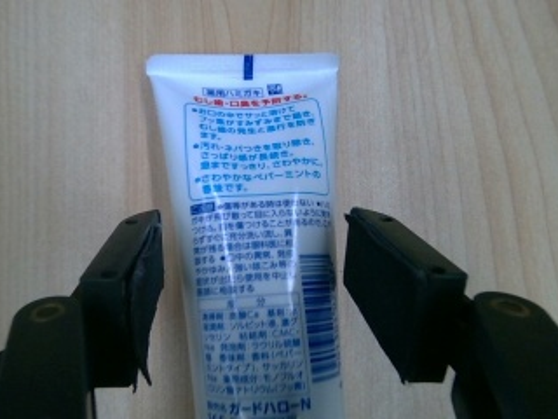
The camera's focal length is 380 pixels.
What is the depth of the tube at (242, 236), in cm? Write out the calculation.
Physical span ≈ 4.1 cm
Edges: (178, 237), (333, 235)
Span in pixels = √((333 − 178)² + (237 − 235)²) = 155 px
Depth = focal length × physical span ÷ span in pixels = 380 × 4.1 ÷ 155 = 10.1 cm
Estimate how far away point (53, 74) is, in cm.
12.8
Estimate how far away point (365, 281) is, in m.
0.09
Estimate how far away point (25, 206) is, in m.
0.12
